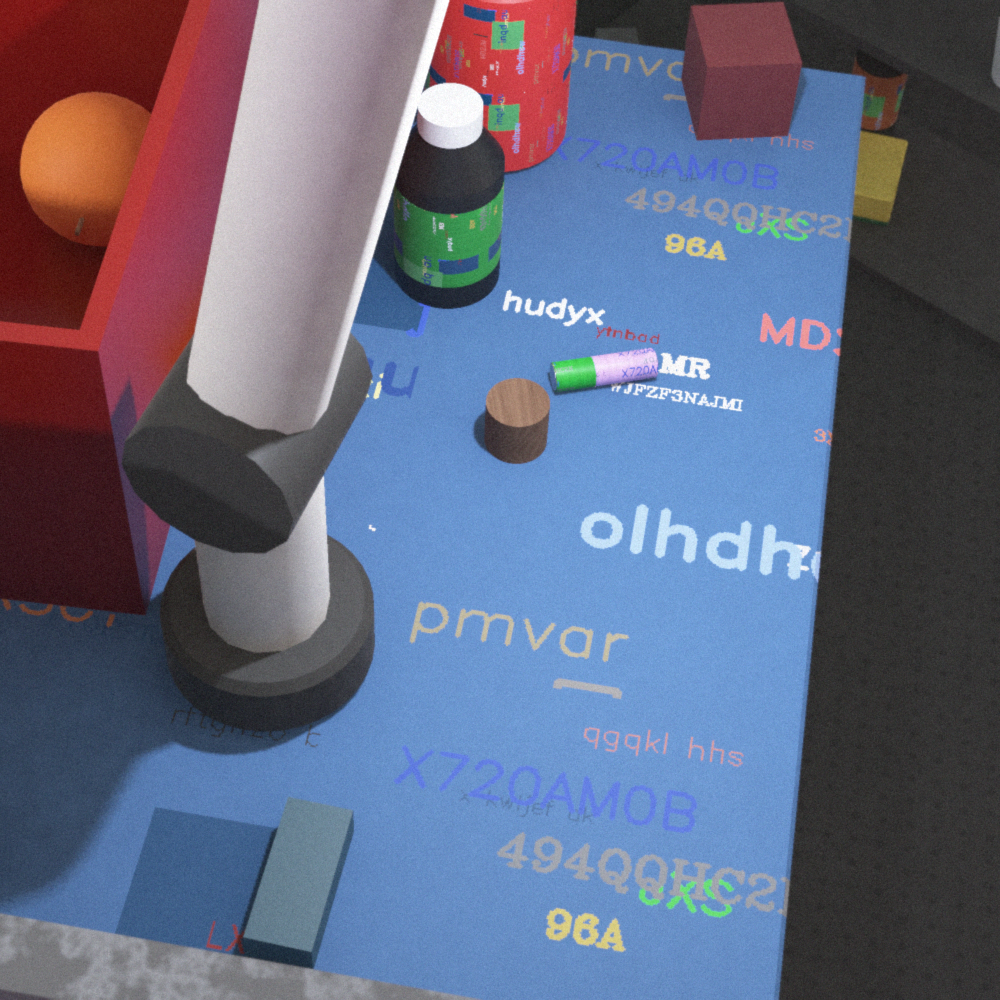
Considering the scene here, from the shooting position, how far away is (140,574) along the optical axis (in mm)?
855

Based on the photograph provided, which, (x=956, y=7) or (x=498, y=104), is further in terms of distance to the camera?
(x=956, y=7)

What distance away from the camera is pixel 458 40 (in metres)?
0.986

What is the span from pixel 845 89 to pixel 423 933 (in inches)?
21.69

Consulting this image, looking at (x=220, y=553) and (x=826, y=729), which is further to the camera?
(x=826, y=729)

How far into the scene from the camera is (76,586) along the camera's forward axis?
2.830 ft

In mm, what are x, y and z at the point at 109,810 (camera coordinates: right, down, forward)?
(-158, 125, 816)

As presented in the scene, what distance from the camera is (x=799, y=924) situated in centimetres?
173.3

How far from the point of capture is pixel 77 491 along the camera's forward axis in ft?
2.655

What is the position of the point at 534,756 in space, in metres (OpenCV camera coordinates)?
(0.014, 0.106, 0.838)

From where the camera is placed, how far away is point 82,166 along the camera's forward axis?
950mm

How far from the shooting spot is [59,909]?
31.03 inches

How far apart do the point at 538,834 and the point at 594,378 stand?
0.786 ft

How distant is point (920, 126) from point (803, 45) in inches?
7.77

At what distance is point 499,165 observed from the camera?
945 millimetres

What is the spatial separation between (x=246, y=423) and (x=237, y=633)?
0.451ft
